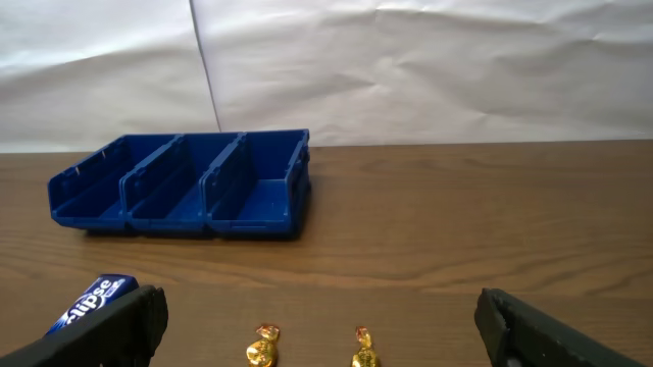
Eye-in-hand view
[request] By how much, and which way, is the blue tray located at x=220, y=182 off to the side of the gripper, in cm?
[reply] Looks like 13.0cm left.
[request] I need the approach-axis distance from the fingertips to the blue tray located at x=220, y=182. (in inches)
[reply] 11.0in ahead.
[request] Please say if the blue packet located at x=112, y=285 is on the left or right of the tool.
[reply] From what I can see, left.
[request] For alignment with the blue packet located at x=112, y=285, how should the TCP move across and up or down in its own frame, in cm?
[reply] The gripper should go 20.5cm left and 15.9cm down.
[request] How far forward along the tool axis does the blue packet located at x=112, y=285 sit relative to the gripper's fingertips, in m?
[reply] About 0.156m.
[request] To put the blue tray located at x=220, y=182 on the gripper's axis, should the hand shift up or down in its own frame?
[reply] Shift down.
